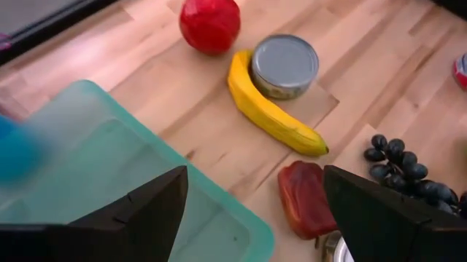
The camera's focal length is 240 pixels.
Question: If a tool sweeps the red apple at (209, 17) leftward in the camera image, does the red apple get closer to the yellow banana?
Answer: no

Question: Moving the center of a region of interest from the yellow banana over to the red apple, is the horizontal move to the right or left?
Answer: left

